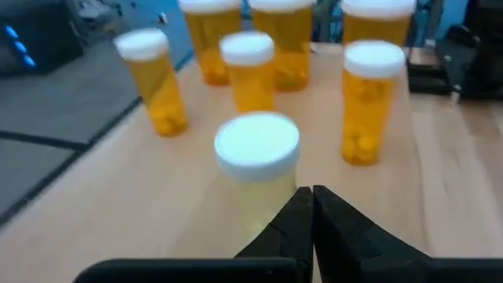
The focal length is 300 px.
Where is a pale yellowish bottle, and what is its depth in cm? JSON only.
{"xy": [258, 138], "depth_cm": 10.3}
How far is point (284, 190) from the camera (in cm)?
10.7
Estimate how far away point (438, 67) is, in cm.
53.0
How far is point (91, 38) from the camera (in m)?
3.15
